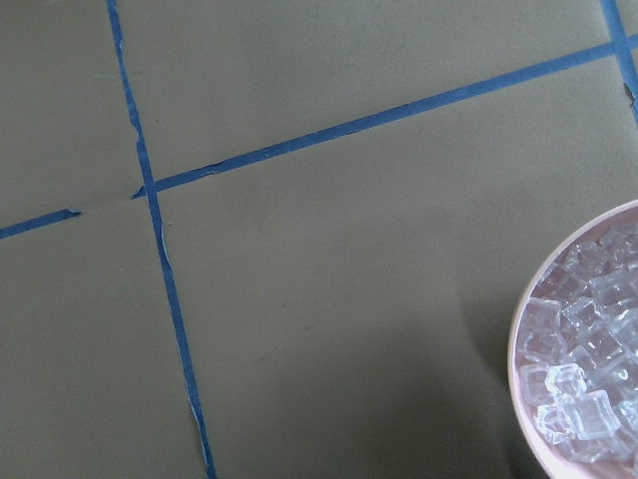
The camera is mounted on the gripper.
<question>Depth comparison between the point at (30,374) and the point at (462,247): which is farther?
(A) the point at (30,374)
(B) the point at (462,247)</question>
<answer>A</answer>
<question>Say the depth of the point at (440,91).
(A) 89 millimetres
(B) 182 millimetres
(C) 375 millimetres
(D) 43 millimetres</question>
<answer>C</answer>
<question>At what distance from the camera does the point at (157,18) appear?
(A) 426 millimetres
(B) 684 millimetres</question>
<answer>A</answer>
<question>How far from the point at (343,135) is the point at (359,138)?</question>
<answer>14 millimetres</answer>
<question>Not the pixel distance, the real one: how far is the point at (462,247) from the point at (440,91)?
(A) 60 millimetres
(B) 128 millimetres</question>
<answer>B</answer>
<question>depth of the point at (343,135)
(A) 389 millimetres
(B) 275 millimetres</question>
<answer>A</answer>
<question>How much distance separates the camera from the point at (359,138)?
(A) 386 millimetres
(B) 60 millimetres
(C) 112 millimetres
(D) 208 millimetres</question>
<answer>A</answer>
